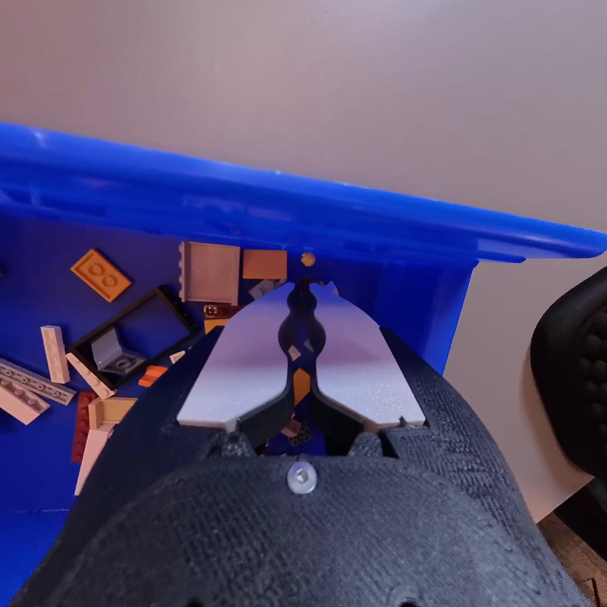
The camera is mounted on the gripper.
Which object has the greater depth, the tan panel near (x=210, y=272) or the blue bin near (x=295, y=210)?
The tan panel is the farther one.
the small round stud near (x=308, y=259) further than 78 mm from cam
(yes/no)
Yes
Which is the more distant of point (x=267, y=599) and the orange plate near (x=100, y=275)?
The orange plate near (x=100, y=275) lies farther out.
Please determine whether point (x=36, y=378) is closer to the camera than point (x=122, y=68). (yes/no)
No
